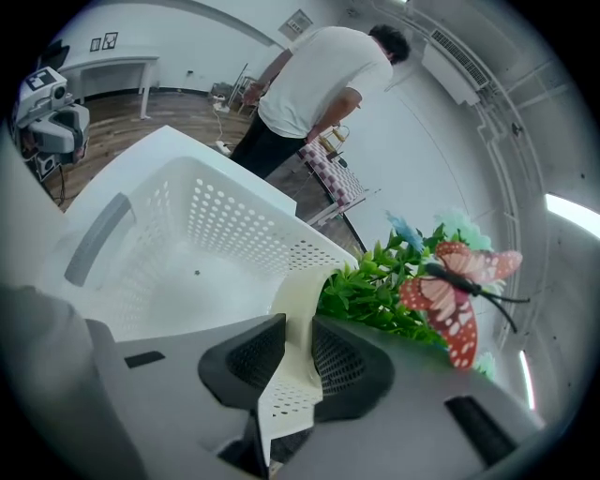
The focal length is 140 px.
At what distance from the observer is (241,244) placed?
0.832 ft

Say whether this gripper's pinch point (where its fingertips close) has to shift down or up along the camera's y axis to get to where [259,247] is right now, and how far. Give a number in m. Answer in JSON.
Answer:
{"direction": "up", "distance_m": 0.047}

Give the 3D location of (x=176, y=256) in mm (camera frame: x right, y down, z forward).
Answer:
(-247, 25, 231)

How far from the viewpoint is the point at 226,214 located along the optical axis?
0.630ft

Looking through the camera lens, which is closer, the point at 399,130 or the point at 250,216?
the point at 250,216

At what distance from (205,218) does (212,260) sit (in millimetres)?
117

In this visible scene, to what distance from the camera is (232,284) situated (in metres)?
0.292

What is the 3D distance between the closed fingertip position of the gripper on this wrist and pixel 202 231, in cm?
22.3

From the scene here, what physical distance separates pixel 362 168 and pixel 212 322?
2812mm

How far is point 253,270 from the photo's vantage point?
33.4cm

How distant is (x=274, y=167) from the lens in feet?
3.138

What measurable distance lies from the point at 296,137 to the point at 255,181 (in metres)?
0.456

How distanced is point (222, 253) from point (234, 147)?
6.292 feet

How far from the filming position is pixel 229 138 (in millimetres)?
1532

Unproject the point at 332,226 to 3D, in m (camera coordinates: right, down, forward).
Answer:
(0.573, -0.307, 2.465)

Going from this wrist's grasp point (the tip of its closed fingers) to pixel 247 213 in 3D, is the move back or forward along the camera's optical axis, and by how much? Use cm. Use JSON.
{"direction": "forward", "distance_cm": 8.4}

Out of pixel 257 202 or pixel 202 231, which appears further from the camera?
pixel 202 231

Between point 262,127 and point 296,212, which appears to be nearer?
point 262,127

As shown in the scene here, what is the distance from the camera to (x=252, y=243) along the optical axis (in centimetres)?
25.0

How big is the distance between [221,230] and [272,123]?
2.446ft

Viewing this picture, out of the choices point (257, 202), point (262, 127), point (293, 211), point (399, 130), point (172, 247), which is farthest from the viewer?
point (399, 130)

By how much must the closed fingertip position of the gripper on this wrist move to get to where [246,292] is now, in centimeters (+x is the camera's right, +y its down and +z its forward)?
(-11.7, 6.0, 19.8)

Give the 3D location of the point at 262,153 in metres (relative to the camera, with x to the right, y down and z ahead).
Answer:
(-0.250, -0.596, 0.822)

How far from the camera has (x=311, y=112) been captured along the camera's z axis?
57.0 centimetres

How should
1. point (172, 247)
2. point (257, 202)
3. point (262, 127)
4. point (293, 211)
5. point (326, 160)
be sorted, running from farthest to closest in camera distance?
point (326, 160) > point (262, 127) > point (293, 211) > point (172, 247) > point (257, 202)

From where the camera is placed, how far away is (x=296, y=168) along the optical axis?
7.579 feet

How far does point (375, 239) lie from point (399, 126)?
210.3cm
